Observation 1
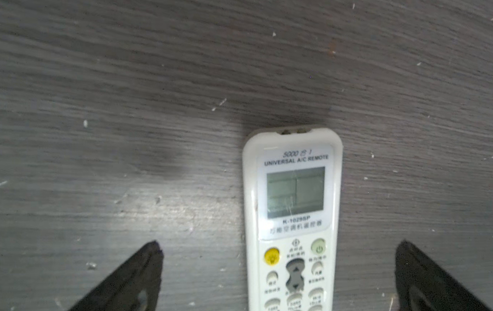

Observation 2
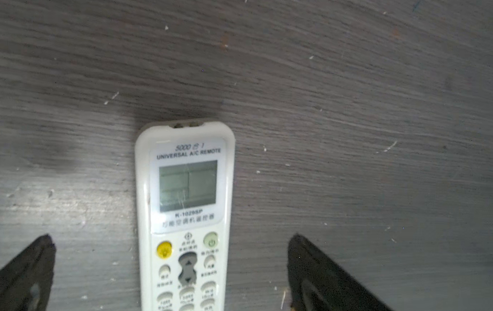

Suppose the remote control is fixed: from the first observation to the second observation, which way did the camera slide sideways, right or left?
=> Right.
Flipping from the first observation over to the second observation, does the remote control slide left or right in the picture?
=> Left.
